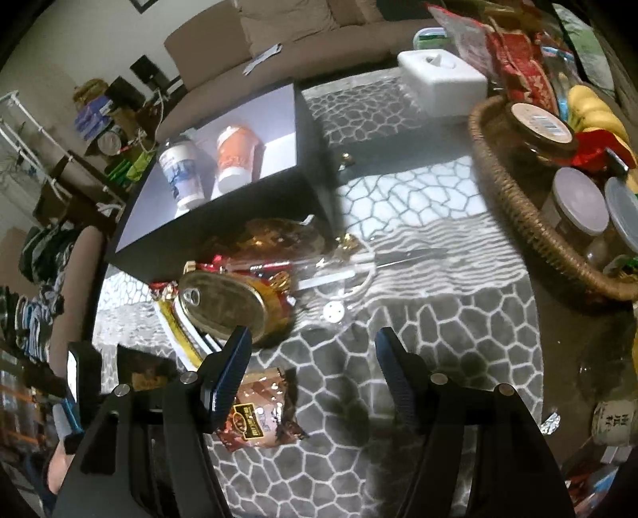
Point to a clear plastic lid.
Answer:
(342, 279)

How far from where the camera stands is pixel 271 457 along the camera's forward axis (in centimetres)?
19.6

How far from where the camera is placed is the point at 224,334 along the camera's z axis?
9.60 inches

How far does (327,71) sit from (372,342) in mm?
1054

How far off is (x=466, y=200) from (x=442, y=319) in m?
0.151

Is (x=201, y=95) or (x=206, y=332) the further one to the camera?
(x=201, y=95)

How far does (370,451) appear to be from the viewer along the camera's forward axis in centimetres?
16.2

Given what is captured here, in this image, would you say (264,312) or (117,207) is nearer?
(264,312)

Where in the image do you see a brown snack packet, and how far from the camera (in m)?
[259, 410], 0.201 m

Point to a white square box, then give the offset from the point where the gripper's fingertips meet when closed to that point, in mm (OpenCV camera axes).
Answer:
(440, 81), offset (185, -303, 118)

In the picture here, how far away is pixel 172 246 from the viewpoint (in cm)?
26.2

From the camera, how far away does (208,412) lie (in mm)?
65

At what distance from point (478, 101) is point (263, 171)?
39.0cm

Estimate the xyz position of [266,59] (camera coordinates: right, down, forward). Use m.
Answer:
(-0.220, -0.963, 0.844)

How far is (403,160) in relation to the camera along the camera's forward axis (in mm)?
309

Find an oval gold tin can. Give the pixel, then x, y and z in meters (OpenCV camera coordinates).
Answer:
(221, 305), at (-0.098, 0.044, 0.248)

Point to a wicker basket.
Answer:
(514,191)

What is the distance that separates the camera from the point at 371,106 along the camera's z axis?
1.300 ft

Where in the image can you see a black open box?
[223,167]

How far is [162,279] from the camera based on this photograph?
332 millimetres

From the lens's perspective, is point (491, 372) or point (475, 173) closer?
point (491, 372)

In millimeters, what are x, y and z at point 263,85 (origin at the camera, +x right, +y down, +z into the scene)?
(-218, -780, 852)

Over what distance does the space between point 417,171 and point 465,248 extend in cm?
12.8
